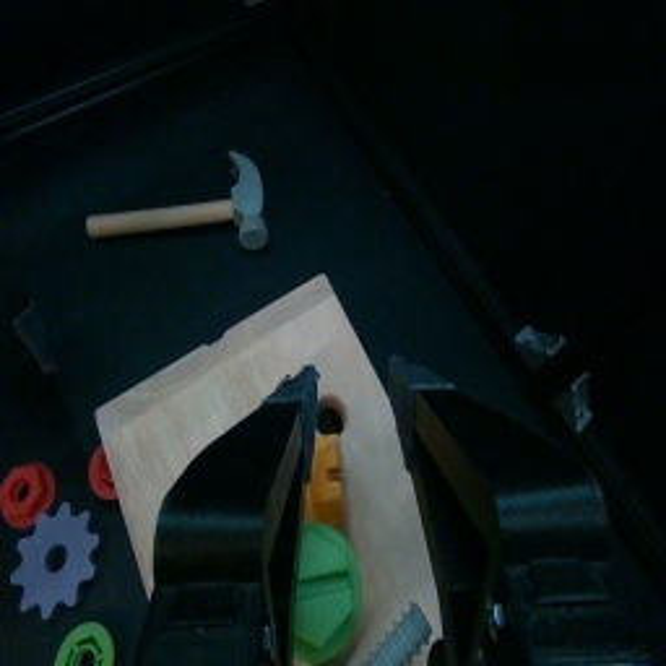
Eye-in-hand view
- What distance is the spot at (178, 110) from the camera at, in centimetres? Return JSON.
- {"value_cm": 43.4}
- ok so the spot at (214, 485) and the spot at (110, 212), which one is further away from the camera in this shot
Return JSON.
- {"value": "spot at (110, 212)"}
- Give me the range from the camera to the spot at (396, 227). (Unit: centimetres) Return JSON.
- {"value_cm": 40.7}
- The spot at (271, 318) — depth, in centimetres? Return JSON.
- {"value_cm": 22.3}
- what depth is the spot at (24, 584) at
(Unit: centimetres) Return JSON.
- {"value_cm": 26.0}
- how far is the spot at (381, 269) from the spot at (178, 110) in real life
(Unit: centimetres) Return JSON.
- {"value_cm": 25.4}
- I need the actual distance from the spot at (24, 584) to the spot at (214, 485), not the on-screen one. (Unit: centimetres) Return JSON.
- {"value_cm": 27.3}
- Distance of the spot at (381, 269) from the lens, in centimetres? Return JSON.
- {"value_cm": 38.5}
